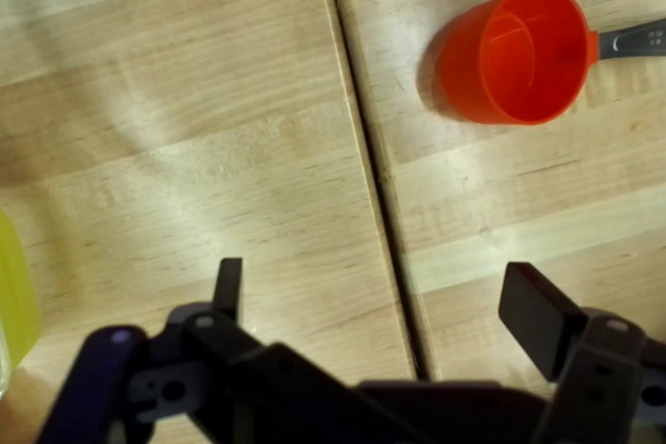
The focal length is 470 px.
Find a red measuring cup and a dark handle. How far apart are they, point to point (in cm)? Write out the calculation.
Red measuring cup: pixel (523, 48), depth ≈ 24.9 cm
Dark handle: pixel (654, 39), depth ≈ 23.6 cm
Gap in the image plane ≈ 5.9 cm
Depth gap = 24.9 - 23.6 = 1.3 cm
Total distance = √(gap in the image plane² + depth gap²) = √(5.9² + 1.3²) = 6.0 cm
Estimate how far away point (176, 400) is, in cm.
11.4
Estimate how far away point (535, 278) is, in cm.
14.3
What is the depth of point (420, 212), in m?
0.270
